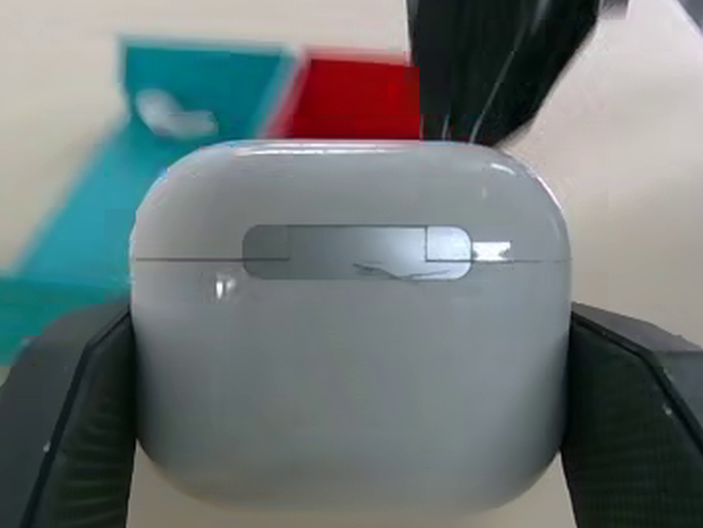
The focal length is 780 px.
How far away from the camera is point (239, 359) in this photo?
0.09m

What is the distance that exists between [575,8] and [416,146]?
0.161 ft

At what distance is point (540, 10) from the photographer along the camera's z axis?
0.12 m

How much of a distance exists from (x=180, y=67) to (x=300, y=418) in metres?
0.30

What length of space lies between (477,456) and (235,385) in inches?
1.12

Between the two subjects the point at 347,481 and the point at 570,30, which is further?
the point at 570,30

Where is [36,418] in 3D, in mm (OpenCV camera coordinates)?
(-28, 14, 67)

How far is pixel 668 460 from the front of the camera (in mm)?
70

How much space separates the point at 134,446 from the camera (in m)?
0.09

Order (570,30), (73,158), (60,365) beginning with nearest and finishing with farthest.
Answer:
1. (60,365)
2. (570,30)
3. (73,158)

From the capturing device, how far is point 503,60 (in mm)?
121

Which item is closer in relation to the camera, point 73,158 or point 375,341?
point 375,341

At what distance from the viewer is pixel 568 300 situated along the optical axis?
0.09 m

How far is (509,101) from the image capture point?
121mm

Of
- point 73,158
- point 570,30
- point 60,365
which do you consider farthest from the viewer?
point 73,158

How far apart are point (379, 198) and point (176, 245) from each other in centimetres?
2.4

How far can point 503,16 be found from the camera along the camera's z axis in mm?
122

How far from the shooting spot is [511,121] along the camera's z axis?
0.12 meters

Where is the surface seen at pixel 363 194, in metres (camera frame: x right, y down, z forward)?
(0.001, -0.008, 0.089)

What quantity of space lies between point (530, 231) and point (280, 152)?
0.03 meters

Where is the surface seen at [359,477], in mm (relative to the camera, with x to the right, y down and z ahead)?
(1, 25, 89)
